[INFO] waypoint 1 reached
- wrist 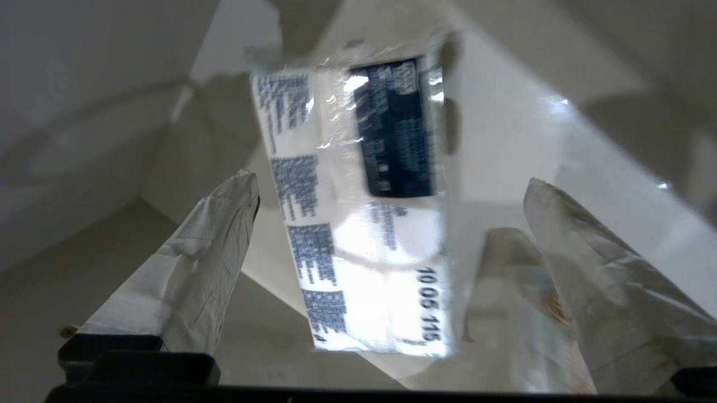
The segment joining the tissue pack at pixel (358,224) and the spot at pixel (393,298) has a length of 5.4 cm.
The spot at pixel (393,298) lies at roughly 22.4 cm from the camera.
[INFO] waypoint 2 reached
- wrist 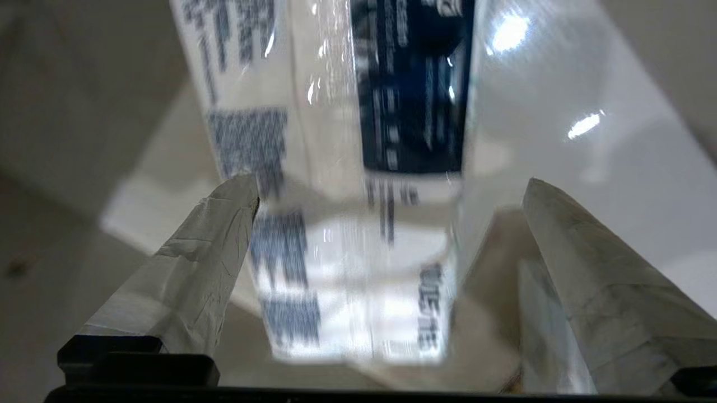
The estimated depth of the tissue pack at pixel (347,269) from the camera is 16.0 cm.
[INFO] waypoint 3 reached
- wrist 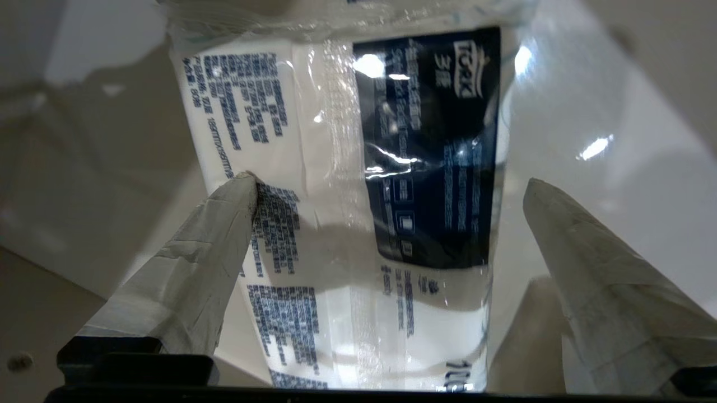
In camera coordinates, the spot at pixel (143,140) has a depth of 15.0 cm.
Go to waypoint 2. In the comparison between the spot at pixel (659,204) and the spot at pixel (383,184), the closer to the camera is the spot at pixel (383,184).
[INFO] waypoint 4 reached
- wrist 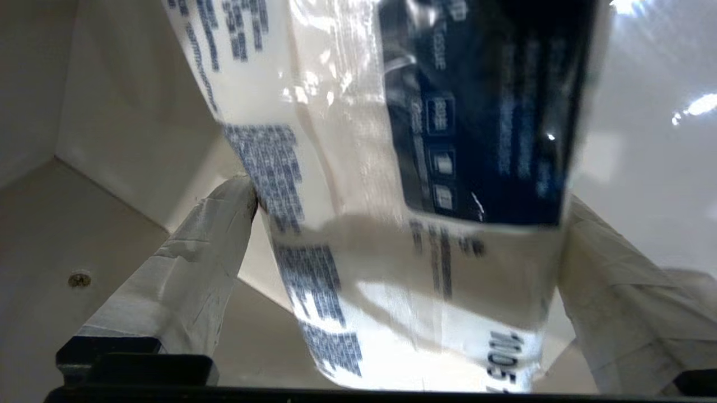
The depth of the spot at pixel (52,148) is 16.6 cm.
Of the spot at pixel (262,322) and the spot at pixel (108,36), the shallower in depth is the spot at pixel (108,36).
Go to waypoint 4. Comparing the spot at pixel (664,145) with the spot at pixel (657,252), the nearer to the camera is the spot at pixel (664,145).
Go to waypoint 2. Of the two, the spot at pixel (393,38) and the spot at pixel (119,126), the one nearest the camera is the spot at pixel (393,38).
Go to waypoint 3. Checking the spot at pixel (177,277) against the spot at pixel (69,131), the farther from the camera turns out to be the spot at pixel (69,131).
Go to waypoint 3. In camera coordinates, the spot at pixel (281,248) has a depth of 13.0 cm.
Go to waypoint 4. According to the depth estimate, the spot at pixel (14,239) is 15.0 cm from the camera.
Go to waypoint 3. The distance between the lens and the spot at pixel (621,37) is 12.3 cm.
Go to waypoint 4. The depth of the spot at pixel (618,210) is 12.8 cm.
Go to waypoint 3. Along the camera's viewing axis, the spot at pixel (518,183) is 15.3 cm out.
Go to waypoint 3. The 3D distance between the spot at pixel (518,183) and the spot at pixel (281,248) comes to 10.0 cm.
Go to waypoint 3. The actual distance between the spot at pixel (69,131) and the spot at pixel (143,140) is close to 3.0 cm.
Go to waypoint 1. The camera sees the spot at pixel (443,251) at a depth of 20.7 cm.
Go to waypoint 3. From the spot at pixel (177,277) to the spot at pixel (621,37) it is 15.6 cm.
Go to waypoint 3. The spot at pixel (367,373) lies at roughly 15.0 cm from the camera.
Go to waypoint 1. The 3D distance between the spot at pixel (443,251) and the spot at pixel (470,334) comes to 10.2 cm.
